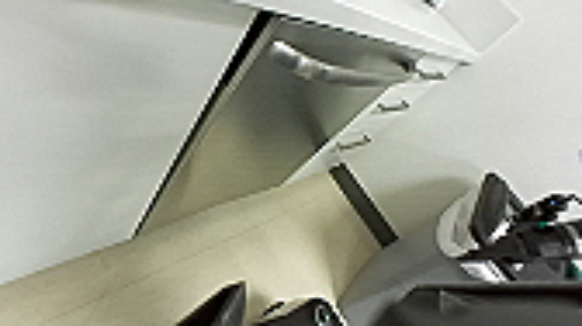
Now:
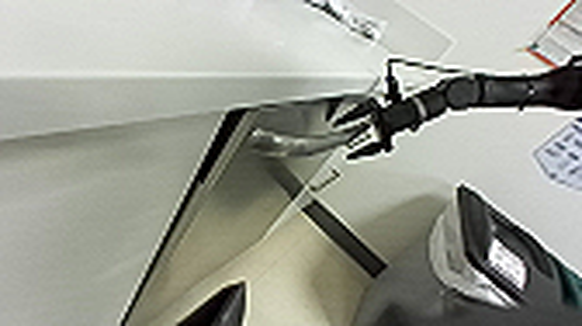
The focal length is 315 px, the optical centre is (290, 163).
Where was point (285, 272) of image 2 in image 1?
[299, 220]
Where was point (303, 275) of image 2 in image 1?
[314, 227]
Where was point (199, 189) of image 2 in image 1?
[222, 90]
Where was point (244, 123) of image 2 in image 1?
[267, 29]
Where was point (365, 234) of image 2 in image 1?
[384, 204]
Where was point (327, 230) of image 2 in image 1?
[347, 193]
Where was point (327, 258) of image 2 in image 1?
[342, 219]
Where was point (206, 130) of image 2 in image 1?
[232, 29]
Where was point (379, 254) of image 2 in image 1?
[393, 227]
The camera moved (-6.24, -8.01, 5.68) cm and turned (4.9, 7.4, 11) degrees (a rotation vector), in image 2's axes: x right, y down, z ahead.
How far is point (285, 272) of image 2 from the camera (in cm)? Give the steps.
Match in image 1: (299, 220)
Lens distortion: small
Corrected for the turn = (299, 220) rotated by (-4.9, -7.4, -11) degrees = (272, 249)
Parallax in y = 249 - 272 = -23 px
Pixels from centre = 249 - 163 = 86 px
Depth = (focal length * move down - pixels from centre * move ahead) / parallax = (315 * (-8.01) - 86 * 5.68) / (-23) = (-2523.15 - 488.48) / (-23) = -3011.63 / (-23) = 130.9 cm
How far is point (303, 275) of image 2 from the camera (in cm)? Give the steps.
Match in image 1: (314, 227)
Lens distortion: small
Corrected for the turn = (314, 227) rotated by (-4.9, -7.4, -11) degrees = (288, 253)
Parallax in y = 253 - 275 = -22 px
Pixels from centre = 253 - 163 = 90 px
Depth = (focal length * move down - pixels from centre * move ahead) / parallax = (315 * (-8.01) - 90 * 5.68) / (-22) = (-2523.15 - 511.2) / (-22) = -3034.35 / (-22) = 137.9 cm
